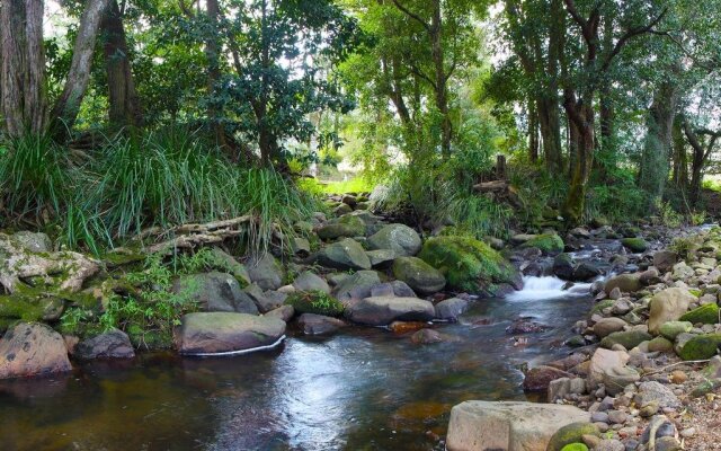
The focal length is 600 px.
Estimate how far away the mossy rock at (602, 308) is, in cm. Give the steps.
Opposite edges: (591, 313), (614, 300)
Physical size: about 27.3 cm
Apparent size = sqrt((614 - 591)^2 + (313 - 300)^2) = 26 px
Distance = focal length * physical size / apparent size = 600 * 27.3 / 26 = 630.0 cm
